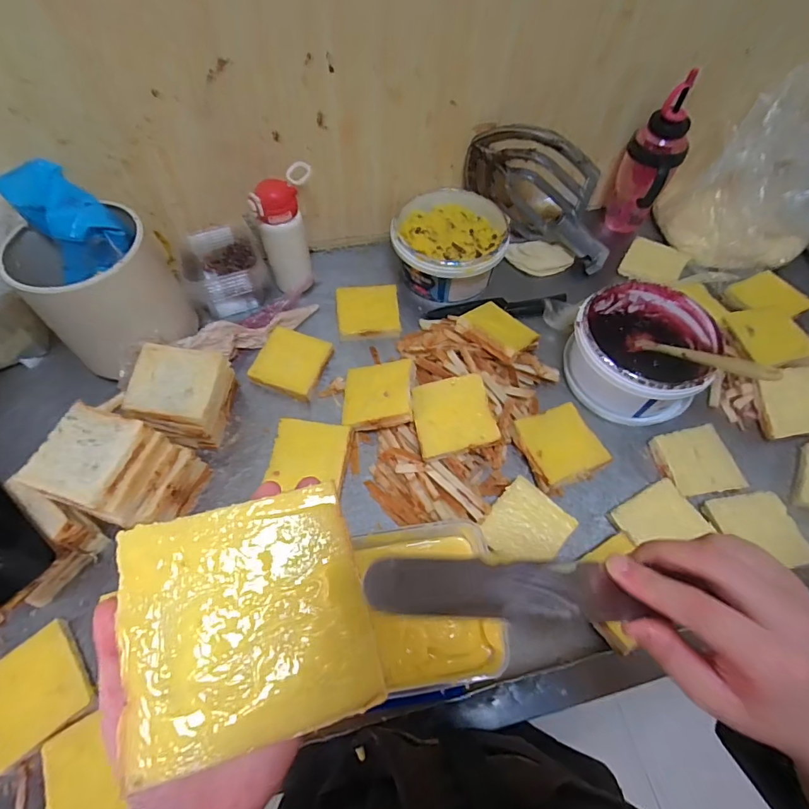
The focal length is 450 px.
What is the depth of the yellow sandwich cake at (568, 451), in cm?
67.2
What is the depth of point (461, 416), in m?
0.644
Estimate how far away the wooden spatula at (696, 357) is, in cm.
65.1
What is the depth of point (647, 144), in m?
0.783
